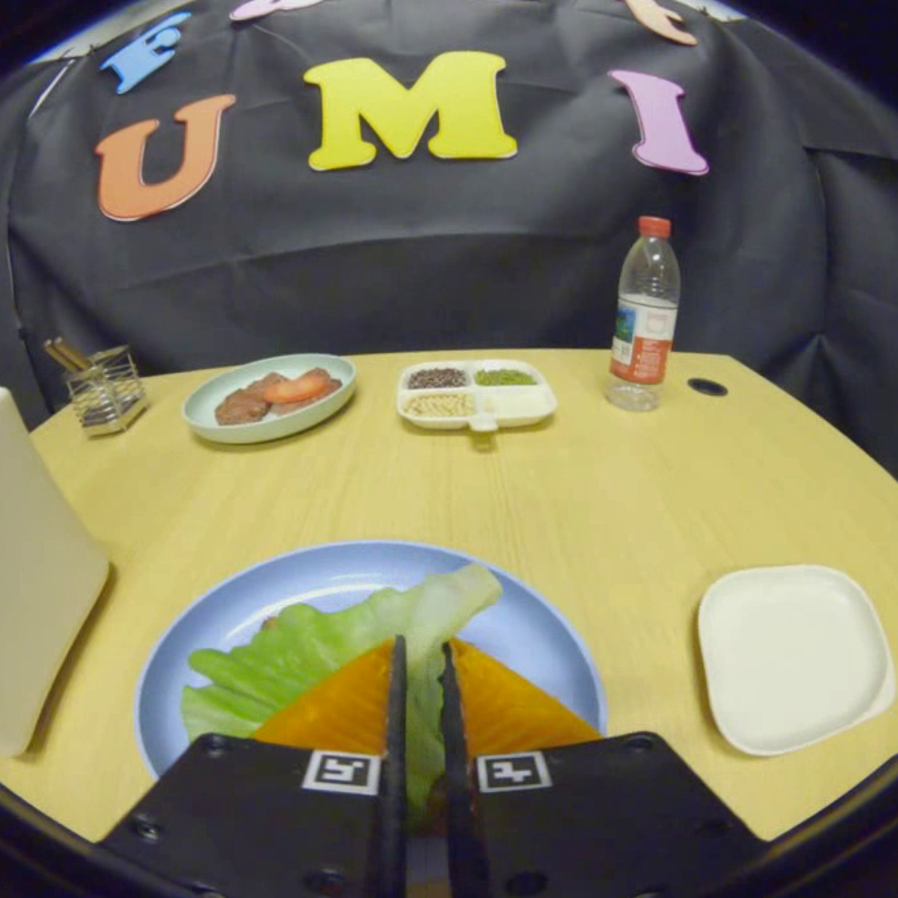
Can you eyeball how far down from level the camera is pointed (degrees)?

32°

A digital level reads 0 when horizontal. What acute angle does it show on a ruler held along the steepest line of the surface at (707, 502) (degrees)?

0°

